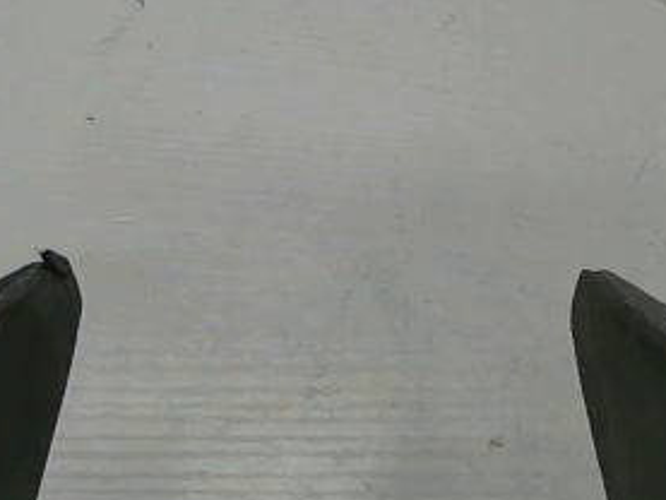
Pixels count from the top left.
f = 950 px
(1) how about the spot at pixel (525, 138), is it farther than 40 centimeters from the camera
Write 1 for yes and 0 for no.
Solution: 0
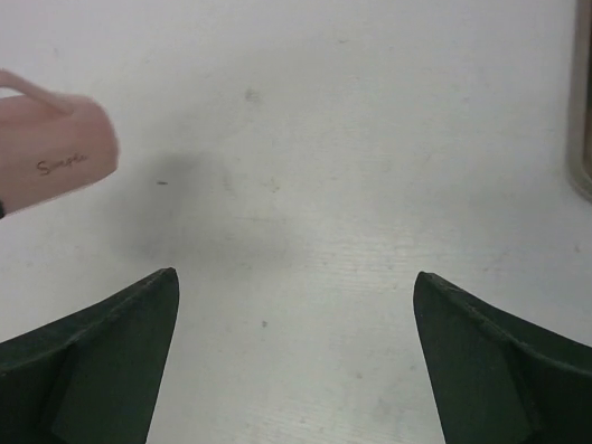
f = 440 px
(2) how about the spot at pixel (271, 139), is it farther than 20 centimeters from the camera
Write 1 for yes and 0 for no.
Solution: 1
